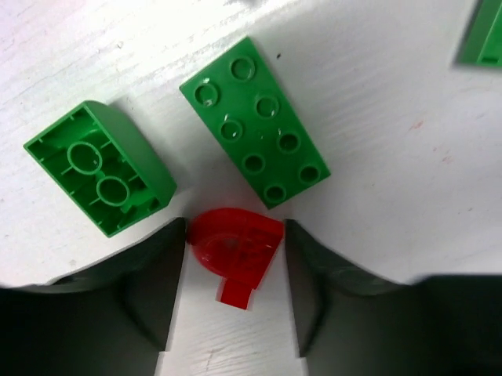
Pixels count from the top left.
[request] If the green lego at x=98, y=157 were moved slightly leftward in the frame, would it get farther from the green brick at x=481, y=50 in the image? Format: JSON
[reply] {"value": "yes"}
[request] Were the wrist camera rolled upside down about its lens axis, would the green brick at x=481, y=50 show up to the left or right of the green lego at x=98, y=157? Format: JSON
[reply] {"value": "left"}
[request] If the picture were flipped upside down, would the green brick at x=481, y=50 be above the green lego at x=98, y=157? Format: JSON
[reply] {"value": "no"}
